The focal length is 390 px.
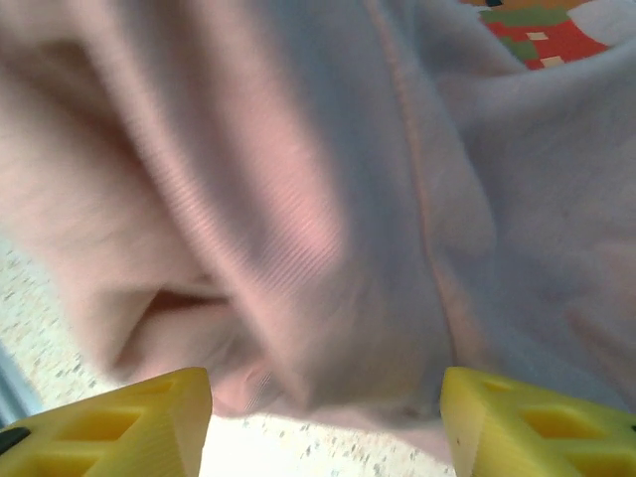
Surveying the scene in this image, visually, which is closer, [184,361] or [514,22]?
[184,361]

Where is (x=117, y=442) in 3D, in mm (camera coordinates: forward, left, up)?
(60, 32, -31)

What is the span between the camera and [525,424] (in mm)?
65

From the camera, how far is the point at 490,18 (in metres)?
0.182

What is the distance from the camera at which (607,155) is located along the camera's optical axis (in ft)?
0.522

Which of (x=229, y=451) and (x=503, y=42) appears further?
(x=229, y=451)

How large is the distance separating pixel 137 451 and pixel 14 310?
0.280 meters

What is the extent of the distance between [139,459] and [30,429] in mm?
20

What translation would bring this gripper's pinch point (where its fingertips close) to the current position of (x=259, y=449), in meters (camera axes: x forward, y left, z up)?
(0.119, 0.034, -0.079)

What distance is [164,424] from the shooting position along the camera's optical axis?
0.070m

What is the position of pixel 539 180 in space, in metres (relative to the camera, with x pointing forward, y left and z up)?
(0.156, -0.089, 0.025)

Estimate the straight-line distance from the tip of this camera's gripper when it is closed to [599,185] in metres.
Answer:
0.146

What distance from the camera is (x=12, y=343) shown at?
0.862 feet

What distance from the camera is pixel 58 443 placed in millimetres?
60

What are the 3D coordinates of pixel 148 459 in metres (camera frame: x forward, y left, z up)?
(0.064, 0.028, -0.036)

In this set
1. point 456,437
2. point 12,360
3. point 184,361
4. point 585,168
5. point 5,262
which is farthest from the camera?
point 5,262

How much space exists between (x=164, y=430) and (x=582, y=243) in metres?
0.170

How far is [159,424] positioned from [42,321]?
0.834ft

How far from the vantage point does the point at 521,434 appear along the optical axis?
0.201 feet

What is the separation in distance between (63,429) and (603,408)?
0.094 m

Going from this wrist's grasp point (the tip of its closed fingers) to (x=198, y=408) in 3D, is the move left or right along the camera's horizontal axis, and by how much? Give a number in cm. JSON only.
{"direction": "left", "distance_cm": 2.9}

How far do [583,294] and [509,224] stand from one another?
0.047m

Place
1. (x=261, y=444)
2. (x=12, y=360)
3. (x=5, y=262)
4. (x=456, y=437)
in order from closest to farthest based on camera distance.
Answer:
(x=456, y=437) < (x=261, y=444) < (x=12, y=360) < (x=5, y=262)

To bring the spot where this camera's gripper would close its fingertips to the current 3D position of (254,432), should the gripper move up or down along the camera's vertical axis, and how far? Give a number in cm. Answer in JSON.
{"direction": "down", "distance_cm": 7.1}

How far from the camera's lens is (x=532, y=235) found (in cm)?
15.8

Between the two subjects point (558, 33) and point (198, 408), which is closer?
point (198, 408)

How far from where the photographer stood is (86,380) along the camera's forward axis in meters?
0.244
